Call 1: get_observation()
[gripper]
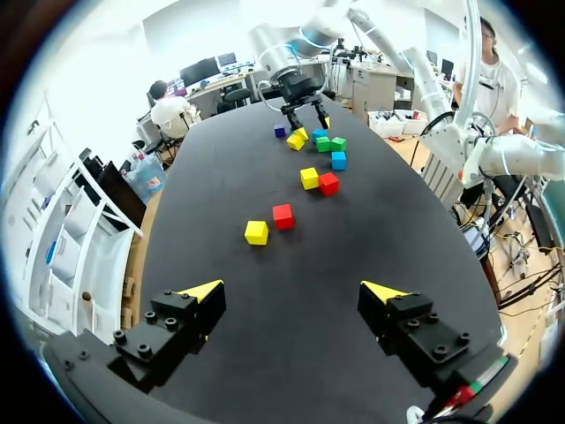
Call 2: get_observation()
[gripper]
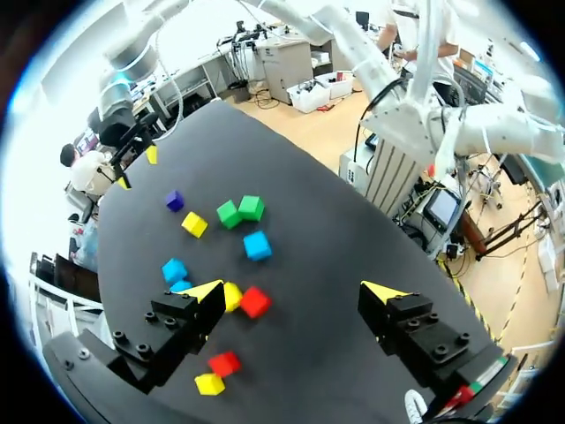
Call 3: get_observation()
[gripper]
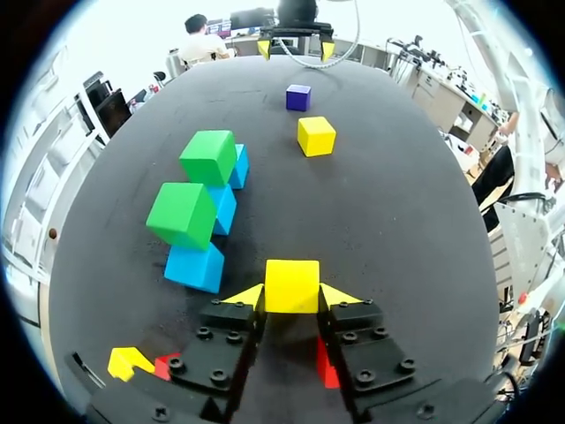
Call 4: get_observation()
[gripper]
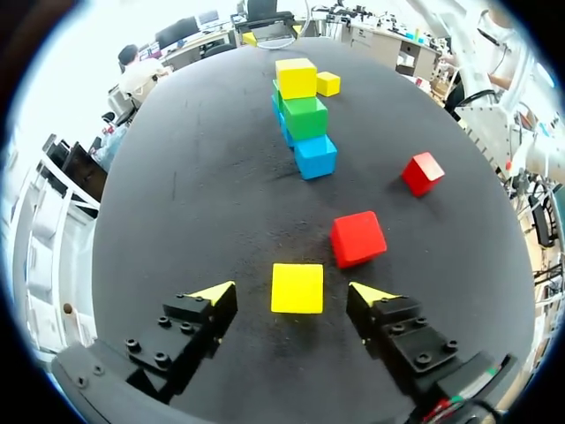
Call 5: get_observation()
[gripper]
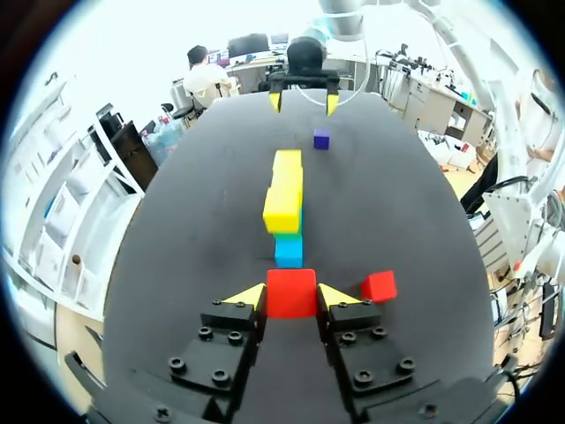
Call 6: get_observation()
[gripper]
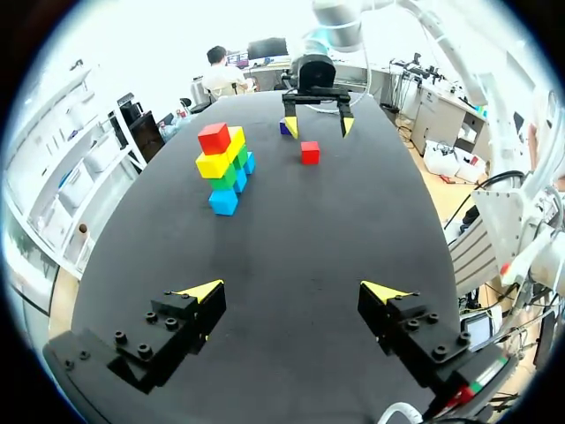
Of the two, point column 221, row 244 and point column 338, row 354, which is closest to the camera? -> point column 338, row 354
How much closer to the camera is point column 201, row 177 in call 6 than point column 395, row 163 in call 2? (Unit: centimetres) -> 18.1 cm
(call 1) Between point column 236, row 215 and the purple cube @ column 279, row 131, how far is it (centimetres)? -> 30.7 cm
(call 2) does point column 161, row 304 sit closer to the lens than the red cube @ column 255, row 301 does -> yes
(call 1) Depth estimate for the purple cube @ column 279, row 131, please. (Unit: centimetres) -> 51.8 cm
